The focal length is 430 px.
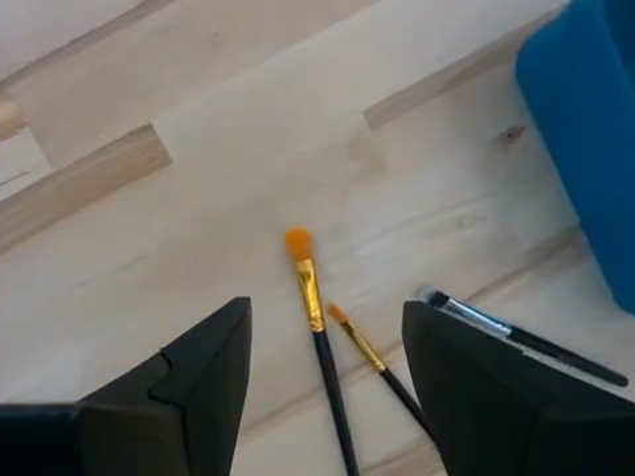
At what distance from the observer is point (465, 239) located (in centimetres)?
23.7

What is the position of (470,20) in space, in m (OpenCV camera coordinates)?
(0.078, -0.111, 0.224)

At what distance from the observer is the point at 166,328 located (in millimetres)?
218

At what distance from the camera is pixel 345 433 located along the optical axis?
23.5 centimetres

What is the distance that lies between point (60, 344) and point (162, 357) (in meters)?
0.178

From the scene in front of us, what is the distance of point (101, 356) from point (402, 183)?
0.595 feet

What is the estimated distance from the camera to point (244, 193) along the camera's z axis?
0.216m

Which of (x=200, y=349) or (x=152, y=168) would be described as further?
(x=152, y=168)

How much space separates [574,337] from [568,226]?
0.065m

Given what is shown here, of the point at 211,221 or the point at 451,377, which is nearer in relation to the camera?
the point at 451,377

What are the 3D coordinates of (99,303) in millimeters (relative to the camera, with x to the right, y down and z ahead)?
(-111, 34, 211)

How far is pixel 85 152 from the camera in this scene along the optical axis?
20.2cm

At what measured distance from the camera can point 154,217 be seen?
0.691 ft

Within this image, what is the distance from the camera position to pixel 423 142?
22.7 centimetres

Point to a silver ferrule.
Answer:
(479, 317)

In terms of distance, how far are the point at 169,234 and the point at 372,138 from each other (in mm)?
115

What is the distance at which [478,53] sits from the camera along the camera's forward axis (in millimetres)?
226

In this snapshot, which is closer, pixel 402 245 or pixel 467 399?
pixel 467 399
